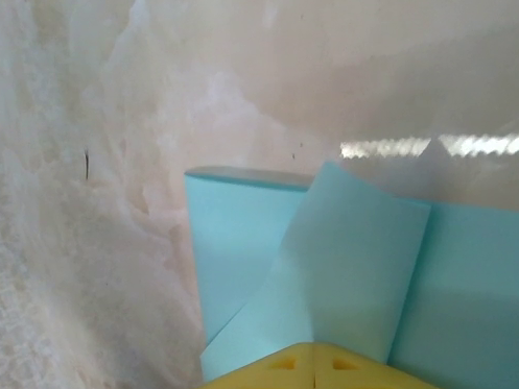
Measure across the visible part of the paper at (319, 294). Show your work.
Actual size ≈ 3.2 cm
Edge pixels: (272, 264), (392, 341)
Size in the image = sqrt((392 - 272)^2 + (341 - 264)^2) = 143 px
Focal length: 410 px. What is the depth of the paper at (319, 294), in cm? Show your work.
Distance from the camera = focal length * actual size / size in the image = 410 * 3.2 / 143 = 9.2 cm
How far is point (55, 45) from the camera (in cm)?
14.9
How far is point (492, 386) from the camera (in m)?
0.069
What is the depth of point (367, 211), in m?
0.078
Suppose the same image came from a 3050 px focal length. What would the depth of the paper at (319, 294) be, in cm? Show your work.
Distance from the camera = focal length * actual size / size in the image = 3050 * 3.2 / 143 = 68.3 cm
